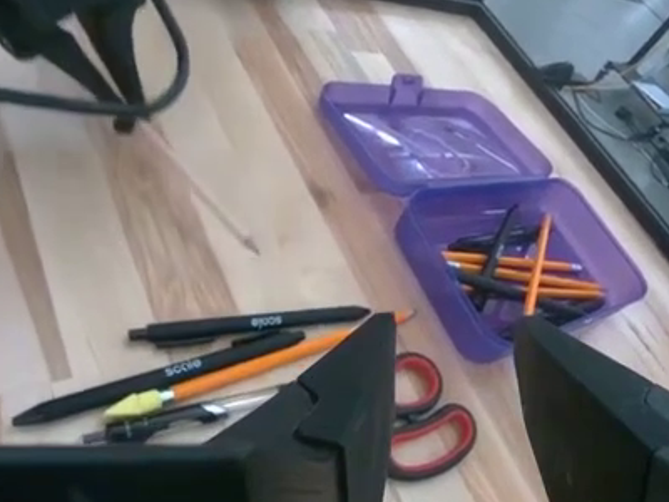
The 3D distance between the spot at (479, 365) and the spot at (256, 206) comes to 19 centimetres.
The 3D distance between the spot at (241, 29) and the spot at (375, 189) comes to 20 centimetres.
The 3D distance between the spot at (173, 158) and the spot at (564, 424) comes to 35 centimetres.
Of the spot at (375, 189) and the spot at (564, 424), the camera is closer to the spot at (564, 424).
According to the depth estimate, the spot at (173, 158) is 39 centimetres from the camera.
